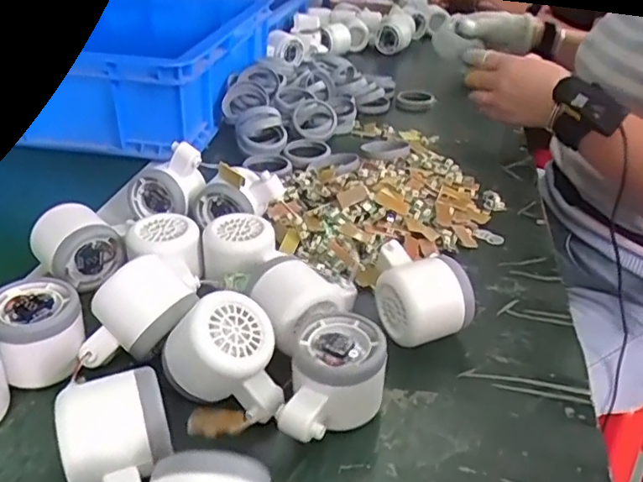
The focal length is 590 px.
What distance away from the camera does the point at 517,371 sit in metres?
0.41

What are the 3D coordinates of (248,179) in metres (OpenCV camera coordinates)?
(-0.068, -0.058, 0.552)

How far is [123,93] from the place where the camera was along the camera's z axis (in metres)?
0.64

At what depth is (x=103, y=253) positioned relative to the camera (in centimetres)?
47.8

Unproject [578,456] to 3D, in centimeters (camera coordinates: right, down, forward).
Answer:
(15.7, 13.2, 35.8)

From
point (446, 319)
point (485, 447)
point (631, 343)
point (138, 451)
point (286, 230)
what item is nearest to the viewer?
point (138, 451)

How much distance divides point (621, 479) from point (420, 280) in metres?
0.94

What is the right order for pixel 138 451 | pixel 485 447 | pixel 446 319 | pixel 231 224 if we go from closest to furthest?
pixel 138 451
pixel 485 447
pixel 446 319
pixel 231 224

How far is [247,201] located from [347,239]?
97 mm

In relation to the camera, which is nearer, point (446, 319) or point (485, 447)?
point (485, 447)

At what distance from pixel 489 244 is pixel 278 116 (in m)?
0.31

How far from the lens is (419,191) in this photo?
59.0 centimetres

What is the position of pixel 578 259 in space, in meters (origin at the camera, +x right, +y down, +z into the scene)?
(0.333, 0.023, 0.758)

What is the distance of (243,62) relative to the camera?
0.87m

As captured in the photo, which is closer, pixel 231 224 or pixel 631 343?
pixel 231 224

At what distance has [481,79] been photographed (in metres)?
0.72

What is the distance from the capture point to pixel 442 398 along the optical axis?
398mm

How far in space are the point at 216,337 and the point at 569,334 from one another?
0.27m

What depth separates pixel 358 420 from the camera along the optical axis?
14.65 inches

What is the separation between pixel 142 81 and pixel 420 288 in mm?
388

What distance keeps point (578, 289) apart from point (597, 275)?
28mm

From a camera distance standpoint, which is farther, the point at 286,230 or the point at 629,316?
the point at 629,316

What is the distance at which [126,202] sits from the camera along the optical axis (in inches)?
22.01
